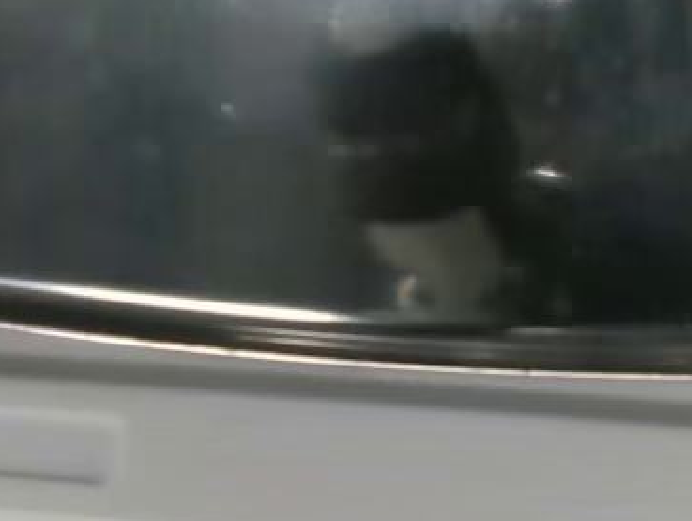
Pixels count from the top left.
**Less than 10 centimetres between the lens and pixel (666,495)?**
No.

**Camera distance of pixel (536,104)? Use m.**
0.144 metres from the camera.

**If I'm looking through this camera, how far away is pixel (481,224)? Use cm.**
Looks like 13.8 centimetres.

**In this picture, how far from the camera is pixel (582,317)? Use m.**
Roughly 0.131 metres.

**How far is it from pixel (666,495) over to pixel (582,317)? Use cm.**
Just about 2.7 centimetres.

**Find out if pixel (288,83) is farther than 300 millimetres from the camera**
No.

